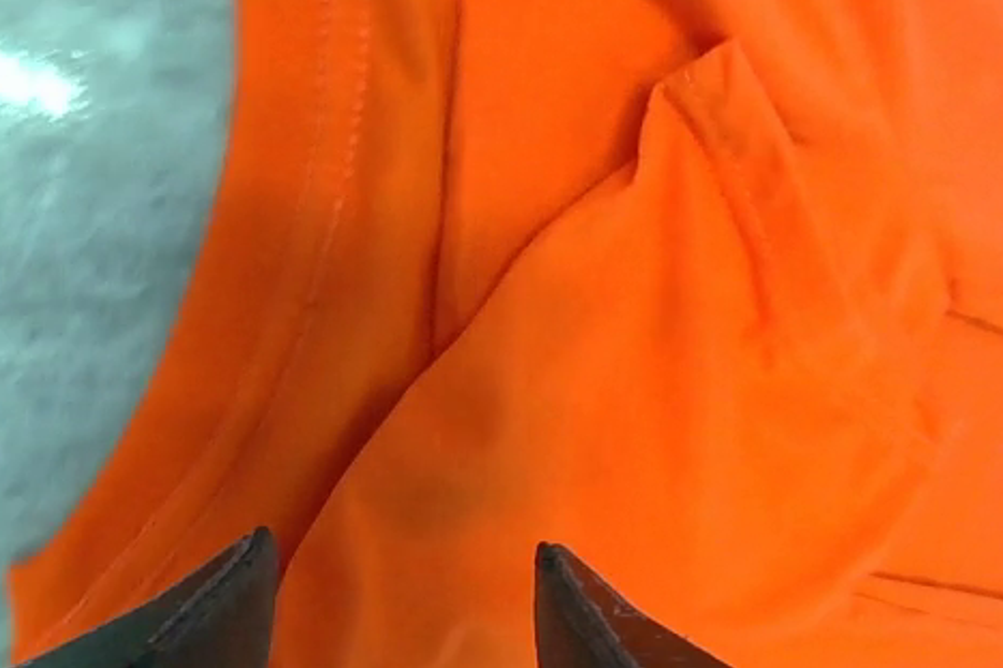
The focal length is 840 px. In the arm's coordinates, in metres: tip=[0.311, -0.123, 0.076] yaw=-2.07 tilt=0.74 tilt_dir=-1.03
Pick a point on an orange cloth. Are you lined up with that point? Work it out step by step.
Orange cloth: pixel (694, 260)
Where the gripper would land if it went straight down: (326, 486)
Gap right in the image ≈ 0.098 m
Gap up in the image ≈ 0.050 m
Image right, in the arm's axes = (cos(yaw), sin(yaw)) = (cos(-2.07), sin(-2.07)) = (-0.479, -0.878)
Image up, in the arm's axes = (-sin(yaw), cos(yaw)) = (0.878, -0.479)
Move = gap right × image right + gap up × image up = 0.098 × (-0.479, -0.878) + 0.050 × (0.878, -0.479) = (-0.003, -0.110) m
Goal = tip + move = (0.311, -0.123) + (-0.003, -0.110) = (0.308, -0.233) m
Length of the move = √((-0.003)² + (-0.110)²) = 0.110 m
Lined up (within 0.02 m)? 0.110 ≥ 0.02, so no
